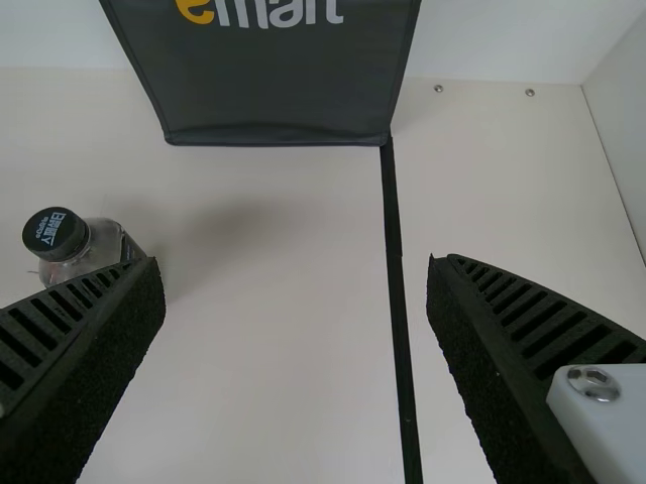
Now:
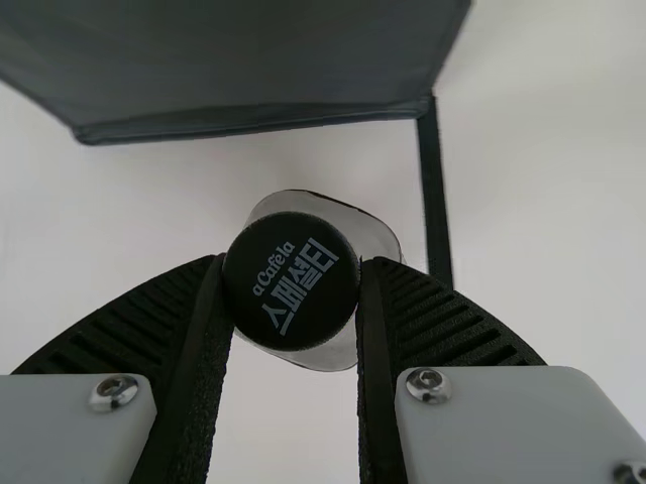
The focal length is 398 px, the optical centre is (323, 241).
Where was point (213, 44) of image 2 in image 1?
[274, 79]
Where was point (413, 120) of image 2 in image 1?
[378, 148]
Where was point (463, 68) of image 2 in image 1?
[408, 124]
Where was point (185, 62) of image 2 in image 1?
[256, 88]
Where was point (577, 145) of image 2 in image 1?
[476, 170]
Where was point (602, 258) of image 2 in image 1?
[492, 232]
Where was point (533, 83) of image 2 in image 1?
[449, 135]
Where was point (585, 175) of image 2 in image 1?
[481, 186]
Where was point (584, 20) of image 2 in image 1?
[478, 107]
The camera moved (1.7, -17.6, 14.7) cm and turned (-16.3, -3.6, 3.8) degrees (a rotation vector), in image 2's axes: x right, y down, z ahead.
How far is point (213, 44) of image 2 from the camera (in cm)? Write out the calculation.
Match in image 1: (274, 79)
Lens distortion: small
Corrected for the turn = (274, 79) rotated by (16.3, 3.6, -3.8) degrees = (276, -69)
Parallax in y = -69 - 44 = -113 px
Pixels from centre = -69 - 241 = -310 px
Depth = (focal length · move down - pixels from centre · move ahead) / parallax = (398 · (-17.6) - (-310) · 14.7) / (-113) = (-7004.8 - (-4557)) / (-113) = -2447.8 / (-113) = 21.7 cm
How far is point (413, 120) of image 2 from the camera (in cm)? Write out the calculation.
Match in image 1: (378, 148)
Lens distortion: small
Corrected for the turn = (378, 148) rotated by (16.3, 3.6, -3.8) degrees = (401, 9)
Parallax in y = 9 - 120 = -111 px
Pixels from centre = 9 - 241 = -232 px
Depth = (focal length · move down - pixels from centre · move ahead) / parallax = (398 · (-17.6) - (-232) · 14.7) / (-111) = (-7004.8 - (-3410.4)) / (-111) = -3594.4 / (-111) = 32.4 cm
